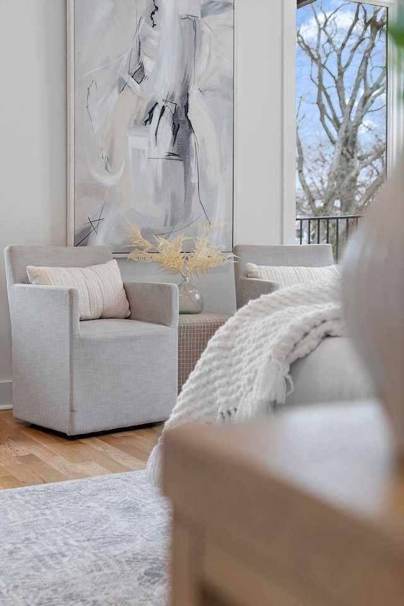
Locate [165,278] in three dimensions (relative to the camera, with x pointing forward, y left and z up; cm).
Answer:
(447, 24, 16)

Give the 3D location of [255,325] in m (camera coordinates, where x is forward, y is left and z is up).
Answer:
(1.62, -0.13, -0.05)

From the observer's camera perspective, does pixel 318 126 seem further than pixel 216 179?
Yes

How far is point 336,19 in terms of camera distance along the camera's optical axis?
7.31m

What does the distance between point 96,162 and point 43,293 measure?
1.19 meters

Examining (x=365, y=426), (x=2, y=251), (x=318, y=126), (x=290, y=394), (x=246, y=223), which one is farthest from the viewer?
(x=318, y=126)

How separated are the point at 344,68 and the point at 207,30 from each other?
11.2ft

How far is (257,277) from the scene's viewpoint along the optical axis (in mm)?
4160

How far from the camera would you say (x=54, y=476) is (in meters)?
2.66

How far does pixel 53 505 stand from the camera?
2311 mm

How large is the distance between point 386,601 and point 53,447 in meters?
2.87

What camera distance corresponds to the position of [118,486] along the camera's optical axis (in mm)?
2508

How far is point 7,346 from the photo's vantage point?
13.0ft

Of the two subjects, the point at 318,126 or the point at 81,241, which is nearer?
the point at 81,241

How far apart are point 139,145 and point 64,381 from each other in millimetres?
1762

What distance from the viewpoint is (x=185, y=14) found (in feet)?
14.5

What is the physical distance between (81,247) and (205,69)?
1.54 meters

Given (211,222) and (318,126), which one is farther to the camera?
(318,126)

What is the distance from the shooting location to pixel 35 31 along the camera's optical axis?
401 centimetres

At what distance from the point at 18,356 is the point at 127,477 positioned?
121cm

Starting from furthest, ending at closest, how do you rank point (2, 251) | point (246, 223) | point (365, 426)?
point (246, 223), point (2, 251), point (365, 426)

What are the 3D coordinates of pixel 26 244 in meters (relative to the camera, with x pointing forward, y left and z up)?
(4.03, 1.03, 0.34)

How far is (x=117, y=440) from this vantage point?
3.26 metres
